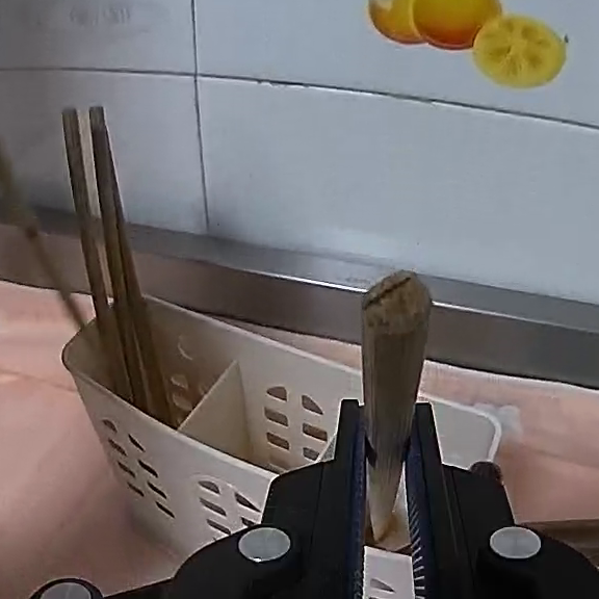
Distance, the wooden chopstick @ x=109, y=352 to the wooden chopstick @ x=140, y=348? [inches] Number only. 0.7
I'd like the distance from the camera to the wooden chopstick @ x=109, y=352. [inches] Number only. 11.6
